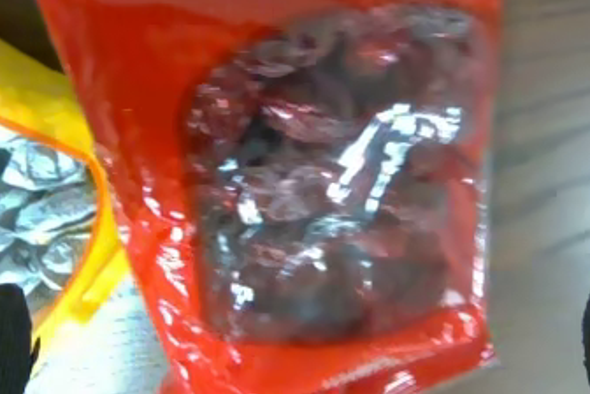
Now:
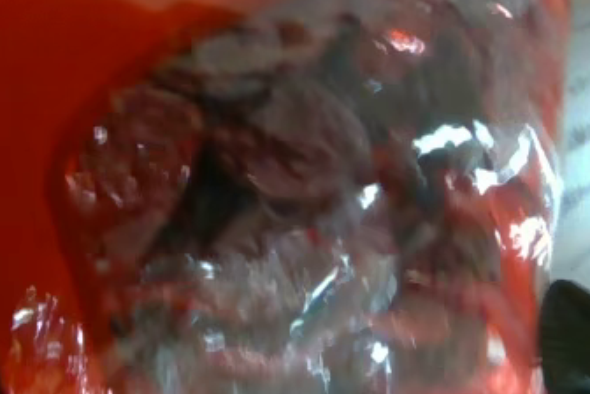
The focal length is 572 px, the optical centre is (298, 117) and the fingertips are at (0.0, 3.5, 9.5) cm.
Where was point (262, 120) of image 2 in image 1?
[290, 92]
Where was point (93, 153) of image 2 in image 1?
[199, 104]
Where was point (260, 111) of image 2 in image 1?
[289, 86]
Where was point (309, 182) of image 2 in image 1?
[317, 132]
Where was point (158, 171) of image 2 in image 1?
[230, 117]
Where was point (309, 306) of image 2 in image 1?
[314, 215]
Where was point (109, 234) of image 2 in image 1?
[202, 153]
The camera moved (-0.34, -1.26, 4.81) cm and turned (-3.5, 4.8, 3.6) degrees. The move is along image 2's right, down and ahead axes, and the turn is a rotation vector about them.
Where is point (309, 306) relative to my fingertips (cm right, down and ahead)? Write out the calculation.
Same point in image 1: (314, 215)
Lens distortion: small
With the camera's turn undone = (314, 215) rotated by (3.5, -4.8, -3.6) degrees = (271, 180)
Shift in y = 180 - 306 = -126 px
Pixels from centre = 180 - 117 = 63 px
Depth = (focal length * move down - pixels from centre * move ahead) / shift = (572 * (-1.26) - 63 * 4.81) / (-126) = (-720.72 - 303.03) / (-126) = -1023.75 / (-126) = 8.1 cm
Right of the camera = (x - centre x) * depth / focal length = (309 - 298) * 8.1 / 572 = 0.2 cm
Down from the camera = (y - centre y) * depth / focal length = (306 - 117) * 8.1 / 572 = 2.7 cm
Offset = (right, down, depth) - fingertips = (0.2, 2.7, 8.1) - (0.0, 3.5, 9.5) = (0.2, -0.8, -1.4) cm
Between the fingers? maybe
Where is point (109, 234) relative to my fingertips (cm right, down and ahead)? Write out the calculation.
Same point in image 1: (202, 153)
Lens distortion: small
With the camera's turn undone = (202, 153) rotated by (3.5, -4.8, -3.6) degrees = (154, 126)
Shift in y = 126 - 234 = -108 px
Pixels from centre = 126 - 117 = 9 px
Depth = (focal length * move down - pixels from centre * move ahead) / shift = (572 * (-1.26) - 9 * 4.81) / (-108) = (-720.72 - 43.29) / (-108) = -764.01 / (-108) = 7.1 cm
Right of the camera = (x - centre x) * depth / focal length = (109 - 298) * 7.1 / 572 = -2.3 cm
Down from the camera = (y - centre y) * depth / focal length = (234 - 117) * 7.1 / 572 = 1.5 cm
Offset = (right, down, depth) - fingertips = (-2.3, 1.5, 7.1) - (0.0, 3.5, 9.5) = (-2.3, -2.0, -2.4) cm
Between the fingers? no
